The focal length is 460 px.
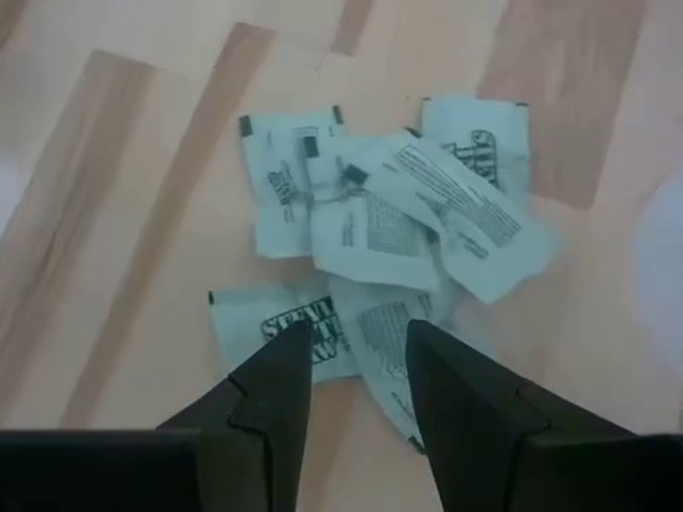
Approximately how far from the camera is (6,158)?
153 mm

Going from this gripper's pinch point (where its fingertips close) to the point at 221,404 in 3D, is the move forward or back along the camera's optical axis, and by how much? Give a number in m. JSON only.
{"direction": "back", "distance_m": 0.045}

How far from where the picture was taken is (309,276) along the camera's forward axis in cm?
14.8

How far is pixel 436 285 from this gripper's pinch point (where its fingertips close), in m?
0.033

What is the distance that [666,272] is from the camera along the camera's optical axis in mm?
150

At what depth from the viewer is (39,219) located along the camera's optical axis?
14.9 centimetres

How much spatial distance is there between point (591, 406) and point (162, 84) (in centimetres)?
17.6

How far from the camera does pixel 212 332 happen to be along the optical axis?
14.4cm

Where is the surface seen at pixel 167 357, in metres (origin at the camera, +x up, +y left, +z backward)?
(-0.032, 0.055, -0.142)

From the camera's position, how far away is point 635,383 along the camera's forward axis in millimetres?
144

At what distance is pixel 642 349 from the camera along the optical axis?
0.480 feet

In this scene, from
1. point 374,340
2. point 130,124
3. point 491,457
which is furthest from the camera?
point 130,124

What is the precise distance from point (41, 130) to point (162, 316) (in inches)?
3.19

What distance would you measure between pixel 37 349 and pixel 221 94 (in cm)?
10.4

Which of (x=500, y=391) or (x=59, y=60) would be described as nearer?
(x=500, y=391)

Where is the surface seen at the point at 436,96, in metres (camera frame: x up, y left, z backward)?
(0.055, -0.032, -0.161)

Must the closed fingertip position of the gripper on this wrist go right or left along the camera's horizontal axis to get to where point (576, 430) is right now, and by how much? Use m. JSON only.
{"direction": "right", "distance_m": 0.026}

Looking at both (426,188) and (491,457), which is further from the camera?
(426,188)

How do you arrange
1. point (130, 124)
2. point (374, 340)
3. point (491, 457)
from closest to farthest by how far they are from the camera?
1. point (491, 457)
2. point (374, 340)
3. point (130, 124)

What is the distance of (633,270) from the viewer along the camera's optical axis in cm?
15.1

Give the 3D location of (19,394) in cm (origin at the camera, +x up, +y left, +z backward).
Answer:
(-4.4, 10.2, -13.8)

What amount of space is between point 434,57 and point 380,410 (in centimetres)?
12.1

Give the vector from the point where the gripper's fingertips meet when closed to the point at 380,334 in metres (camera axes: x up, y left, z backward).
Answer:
(-0.004, -0.007, -0.026)

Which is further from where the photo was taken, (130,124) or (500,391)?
(130,124)

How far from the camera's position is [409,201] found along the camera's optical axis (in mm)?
140

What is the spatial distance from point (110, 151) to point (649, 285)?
183 mm

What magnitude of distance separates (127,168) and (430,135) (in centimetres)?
10.3
